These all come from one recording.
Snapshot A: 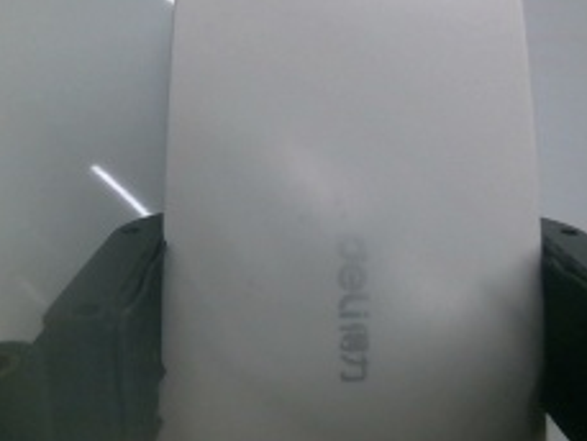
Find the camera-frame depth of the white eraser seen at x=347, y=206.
9 centimeters

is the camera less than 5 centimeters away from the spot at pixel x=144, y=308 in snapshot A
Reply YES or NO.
NO

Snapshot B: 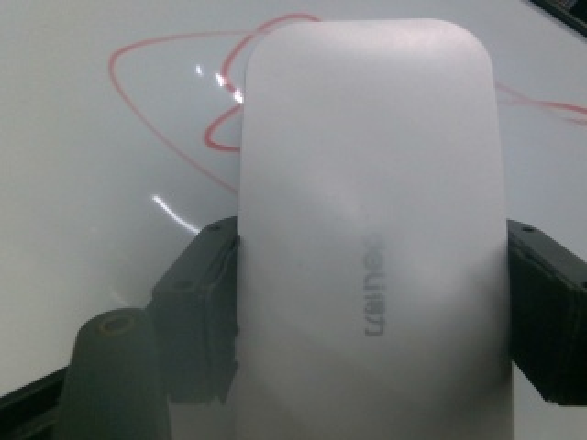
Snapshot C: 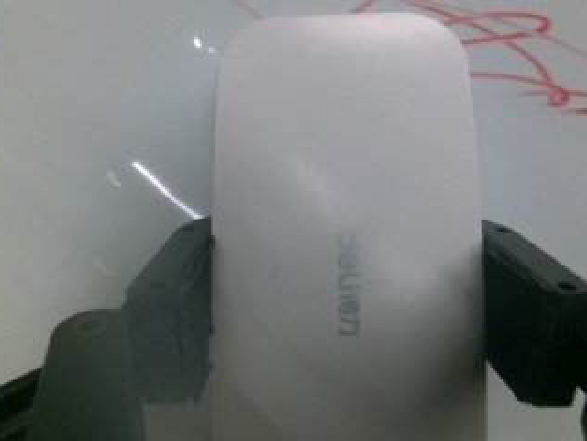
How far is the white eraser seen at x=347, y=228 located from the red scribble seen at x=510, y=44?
8 centimeters

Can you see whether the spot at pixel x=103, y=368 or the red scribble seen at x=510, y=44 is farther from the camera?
the red scribble seen at x=510, y=44

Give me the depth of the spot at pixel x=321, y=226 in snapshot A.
9 centimeters

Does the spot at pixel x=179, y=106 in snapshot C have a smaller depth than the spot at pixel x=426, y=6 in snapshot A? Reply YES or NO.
NO

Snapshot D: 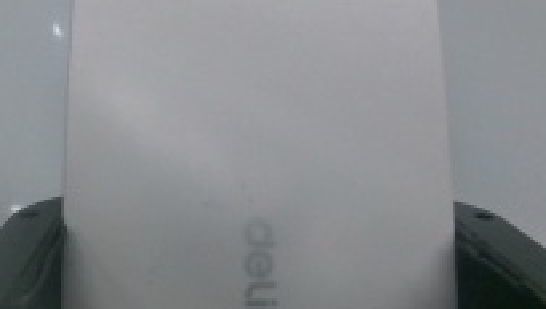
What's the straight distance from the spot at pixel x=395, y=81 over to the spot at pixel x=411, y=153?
1 centimeter

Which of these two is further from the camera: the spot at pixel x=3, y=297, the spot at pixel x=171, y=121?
the spot at pixel x=171, y=121

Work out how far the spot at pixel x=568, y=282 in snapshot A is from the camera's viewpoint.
8 centimeters

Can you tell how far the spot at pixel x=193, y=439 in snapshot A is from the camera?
8 centimeters

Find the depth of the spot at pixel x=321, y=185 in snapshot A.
9 centimeters

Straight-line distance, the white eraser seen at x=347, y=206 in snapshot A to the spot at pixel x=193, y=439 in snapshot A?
4 centimeters

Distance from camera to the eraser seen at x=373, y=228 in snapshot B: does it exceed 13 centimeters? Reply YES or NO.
NO

